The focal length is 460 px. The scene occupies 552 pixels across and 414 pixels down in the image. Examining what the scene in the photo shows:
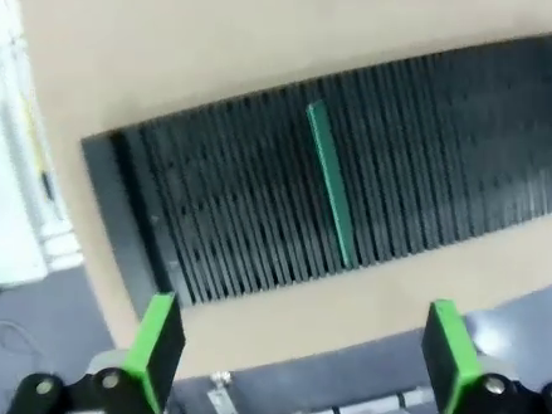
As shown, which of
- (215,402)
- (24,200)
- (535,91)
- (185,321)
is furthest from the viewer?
(215,402)

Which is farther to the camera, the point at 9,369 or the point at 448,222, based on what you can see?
the point at 9,369

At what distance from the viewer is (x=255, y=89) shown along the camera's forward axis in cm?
39.0

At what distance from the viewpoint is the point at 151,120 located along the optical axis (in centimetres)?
37.4

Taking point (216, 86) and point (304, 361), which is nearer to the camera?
point (216, 86)

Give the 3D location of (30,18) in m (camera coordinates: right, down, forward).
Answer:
(-0.243, -0.181, 0.369)

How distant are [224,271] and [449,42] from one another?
11.78 inches

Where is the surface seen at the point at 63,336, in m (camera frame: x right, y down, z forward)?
(-0.743, 0.458, 1.415)

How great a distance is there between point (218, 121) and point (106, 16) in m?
0.150

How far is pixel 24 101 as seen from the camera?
0.518 meters

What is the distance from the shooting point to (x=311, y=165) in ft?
1.266

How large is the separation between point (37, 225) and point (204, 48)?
353mm

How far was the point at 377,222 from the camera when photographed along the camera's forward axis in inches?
15.72

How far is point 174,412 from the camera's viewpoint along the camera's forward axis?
144.6 centimetres

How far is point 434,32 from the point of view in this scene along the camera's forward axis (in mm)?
379

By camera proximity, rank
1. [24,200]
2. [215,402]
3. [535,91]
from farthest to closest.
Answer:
1. [215,402]
2. [24,200]
3. [535,91]

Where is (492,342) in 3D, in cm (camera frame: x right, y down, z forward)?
(78.4, 50.7, 146.7)

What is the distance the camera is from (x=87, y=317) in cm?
139.5

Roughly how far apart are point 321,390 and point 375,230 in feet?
4.062

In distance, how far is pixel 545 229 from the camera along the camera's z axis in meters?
0.422

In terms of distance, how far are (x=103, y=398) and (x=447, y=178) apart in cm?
36.2

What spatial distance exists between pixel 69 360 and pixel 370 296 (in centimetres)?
138.5
